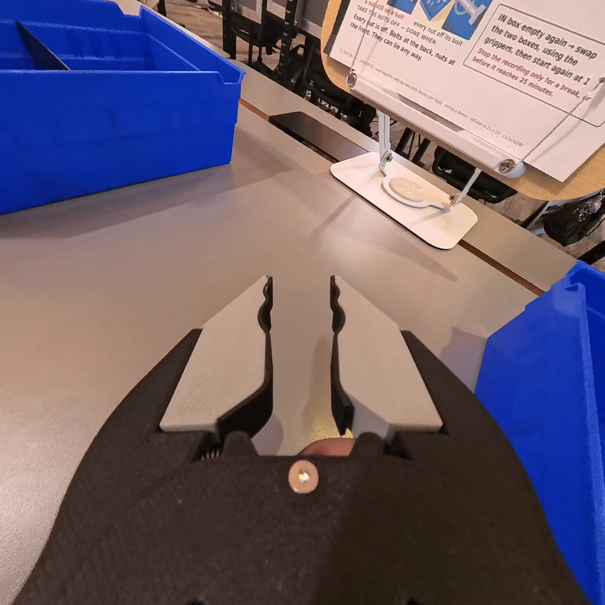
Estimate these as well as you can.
The estimated depth of the point at (52, 356) from the camera is seventeen centimetres.
The camera sees the point at (14, 448) at a depth of fourteen centimetres.
Weighing the point at (529, 60) against the point at (72, 382) for camera distance, the nearer is the point at (72, 382).
Seen from the camera, the point at (278, 331) lies at a depth of twenty-two centimetres.
The distance from the point at (72, 382) to the point at (233, 253) is sixteen centimetres.
